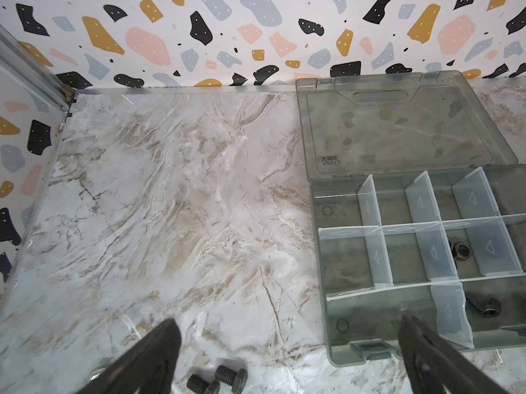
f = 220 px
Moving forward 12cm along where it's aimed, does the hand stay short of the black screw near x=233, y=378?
No
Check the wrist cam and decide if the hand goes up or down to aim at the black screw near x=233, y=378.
Down
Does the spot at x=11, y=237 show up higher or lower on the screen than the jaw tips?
Higher
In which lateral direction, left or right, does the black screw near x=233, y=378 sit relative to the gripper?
Left
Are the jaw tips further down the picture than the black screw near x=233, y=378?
No
